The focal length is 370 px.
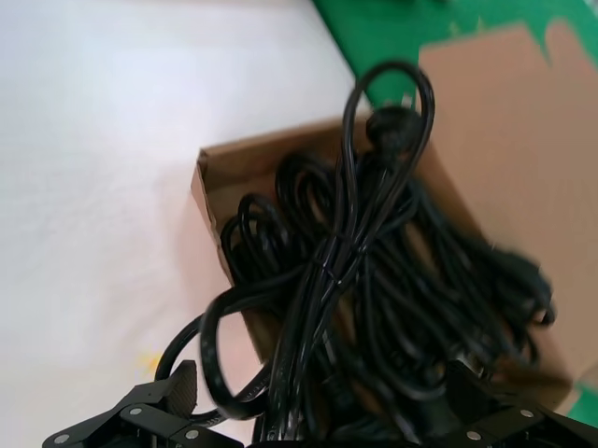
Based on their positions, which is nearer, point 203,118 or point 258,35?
point 203,118

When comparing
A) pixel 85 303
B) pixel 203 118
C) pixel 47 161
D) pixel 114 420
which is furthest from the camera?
pixel 203 118

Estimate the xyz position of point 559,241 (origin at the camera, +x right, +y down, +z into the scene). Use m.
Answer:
(0.205, 0.012, 0.287)

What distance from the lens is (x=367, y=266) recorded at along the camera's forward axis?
24.0 cm

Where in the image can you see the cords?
(356, 271)

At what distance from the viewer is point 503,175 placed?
0.297 meters

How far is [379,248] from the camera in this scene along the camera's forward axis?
25.3cm

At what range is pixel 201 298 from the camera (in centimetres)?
23.4

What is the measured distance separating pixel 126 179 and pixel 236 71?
0.138 m

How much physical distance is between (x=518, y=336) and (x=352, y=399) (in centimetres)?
13.3

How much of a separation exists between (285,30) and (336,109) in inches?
3.83

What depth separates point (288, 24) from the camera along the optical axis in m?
0.359

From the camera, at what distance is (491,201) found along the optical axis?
0.943ft

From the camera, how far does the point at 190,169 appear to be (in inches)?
10.41

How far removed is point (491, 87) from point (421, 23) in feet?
0.490

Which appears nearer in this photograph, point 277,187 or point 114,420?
point 114,420

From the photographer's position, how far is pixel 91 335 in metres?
0.205

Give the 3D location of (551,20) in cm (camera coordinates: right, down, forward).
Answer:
(37.6, -30.8, 54.2)
